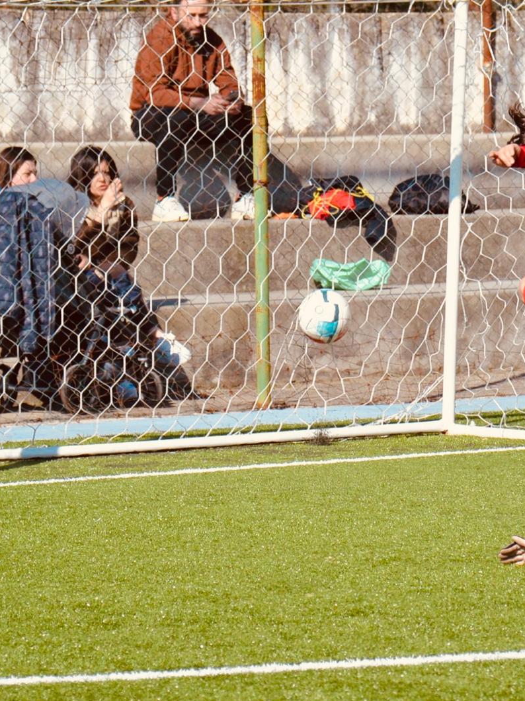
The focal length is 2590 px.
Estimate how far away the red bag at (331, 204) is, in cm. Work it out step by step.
Edge pixels: (307, 212), (353, 196)
Actual size ≈ 37.0 cm
Apparent size = √((353 − 307)² + (212 − 196)²) = 49 px
Depth = focal length × actual size ÷ apparent size = 2590 × 37.0 ÷ 49 = 1955.7 cm
